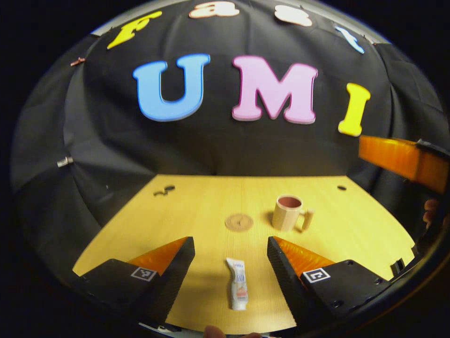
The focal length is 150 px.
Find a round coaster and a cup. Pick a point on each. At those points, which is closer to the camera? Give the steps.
Round coaster: pixel (239, 222), depth ≈ 46.2 cm
Cup: pixel (287, 213), depth ≈ 37.9 cm
Comparison: 37.9 < 46.2
Answer: cup
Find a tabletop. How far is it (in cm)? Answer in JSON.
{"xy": [196, 206], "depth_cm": 53.1}
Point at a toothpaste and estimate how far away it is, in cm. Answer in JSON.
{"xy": [238, 284], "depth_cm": 24.2}
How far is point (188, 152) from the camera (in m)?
0.64
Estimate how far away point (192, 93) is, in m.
0.48
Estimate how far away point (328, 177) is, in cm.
78.1
